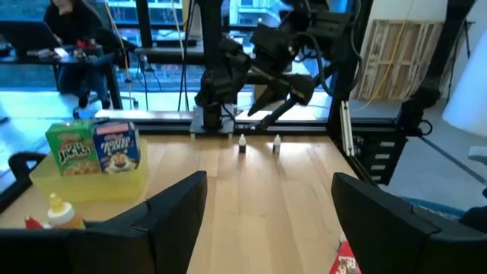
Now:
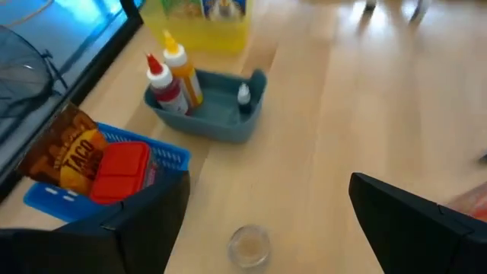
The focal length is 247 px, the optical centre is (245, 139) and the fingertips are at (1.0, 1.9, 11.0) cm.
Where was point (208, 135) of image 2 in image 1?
out of view
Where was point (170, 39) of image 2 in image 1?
[56, 199]
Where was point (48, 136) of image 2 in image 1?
out of view
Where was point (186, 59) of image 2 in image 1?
[74, 215]
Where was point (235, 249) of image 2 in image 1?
out of view
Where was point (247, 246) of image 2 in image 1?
out of view
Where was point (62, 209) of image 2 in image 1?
out of view
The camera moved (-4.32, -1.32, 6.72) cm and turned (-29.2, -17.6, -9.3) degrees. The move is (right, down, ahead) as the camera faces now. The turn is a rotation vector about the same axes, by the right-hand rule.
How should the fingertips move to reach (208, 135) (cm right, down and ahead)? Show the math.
Same point in image 1: out of view, so can't triangulate
Estimated depth ~ 33.8 cm
Right of the camera = (x - centre x) * depth / focal length = (208 - 245) * 33.8 / 247 = -5.1 cm
Down from the camera = (y - centre y) * depth / focal length = (135 - 139) * 33.8 / 247 = -0.5 cm
From the fingertips = (right, down, depth) - fingertips = (-5.1, -0.5, 33.8) - (1.0, 1.9, 11.0) = (-6.1, -2.4, 22.8) cm
Between the fingers? no
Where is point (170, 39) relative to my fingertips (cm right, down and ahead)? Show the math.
Same point in image 1: (56, 199)
Lens distortion: small, but the shift is too small to rely on once the turn is undone
Estimated depth ~ 29.7 cm
Right of the camera = (x - centre x) * depth / focal length = (170 - 245) * 29.7 / 247 = -9.0 cm
Down from the camera = (y - centre y) * depth / focal length = (39 - 139) * 29.7 / 247 = -12.0 cm
From the fingertips = (right, down, depth) - fingertips = (-9.0, -12.0, 29.7) - (1.0, 1.9, 11.0) = (-10.0, -13.9, 18.7) cm
Between the fingers? no
